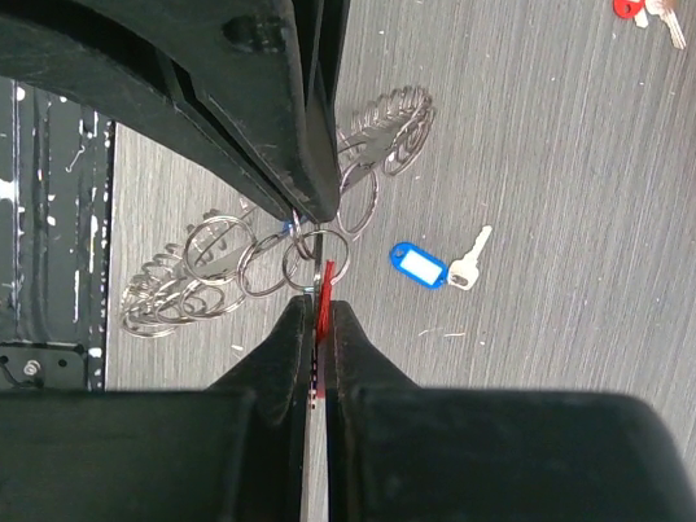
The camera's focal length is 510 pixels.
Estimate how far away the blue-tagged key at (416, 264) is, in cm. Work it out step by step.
True size ≈ 4.9 cm
Opposite edges: (392, 249), (445, 281)
Apparent size = √((445 - 392)² + (281 - 249)²) = 62 px
Depth = focal length × true size / apparent size = 510 × 4.9 / 62 = 40.3 cm
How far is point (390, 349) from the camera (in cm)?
40.4
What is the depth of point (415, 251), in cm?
38.5
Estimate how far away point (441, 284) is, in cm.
39.1
